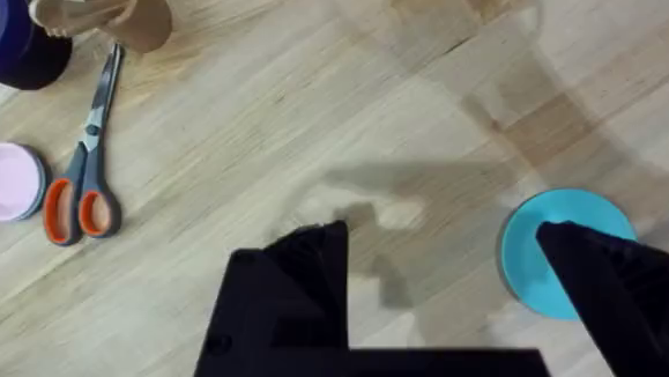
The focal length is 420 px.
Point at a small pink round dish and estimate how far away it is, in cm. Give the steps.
Position in the image: (13, 174)
Edges: (13, 143), (13, 220)
Size in pixels = 220 - 143 = 77 px
Actual size ≈ 7.8 cm
Depth = focal length * actual size / size in pixels = 420 * 7.8 / 77 = 42.5 cm
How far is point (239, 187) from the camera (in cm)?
41.5
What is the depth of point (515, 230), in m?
0.377
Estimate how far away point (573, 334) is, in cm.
37.5
